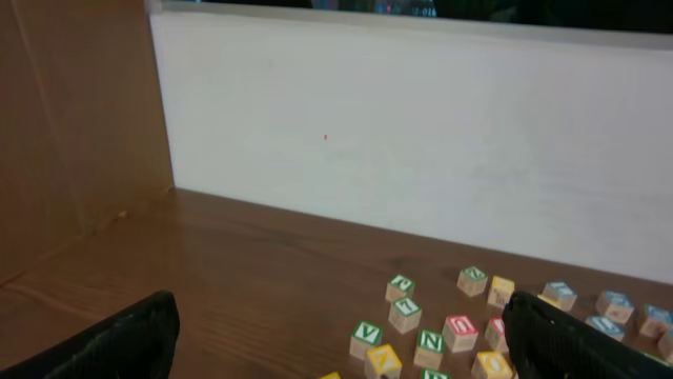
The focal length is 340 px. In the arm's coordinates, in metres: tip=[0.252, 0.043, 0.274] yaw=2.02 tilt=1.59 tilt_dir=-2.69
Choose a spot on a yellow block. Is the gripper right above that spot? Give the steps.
Yellow block: pixel (382, 356)
Where the gripper would land: below the picture
Gap right in the picture ≈ 0.071 m
Gap up in the picture ≈ 0.192 m
Picture right, in the arm's axes = (cos(yaw), sin(yaw)) = (cos(2.02), sin(2.02)) = (-0.434, 0.901)
Picture up, in the arm's axes = (-sin(yaw), cos(yaw)) = (-0.901, -0.434)
Move = gap right × picture right + gap up × picture up = 0.071 × (-0.434, 0.901) + 0.192 × (-0.901, -0.434) = (-0.204, -0.019) m
Target = tip + move = (0.252, 0.043) + (-0.204, -0.019) = (0.048, 0.024) m
Length of the move = √((-0.204)² + (-0.019)²) = 0.205 m
Lined up (within 0.02 m)? 0.205 ≥ 0.02, so no
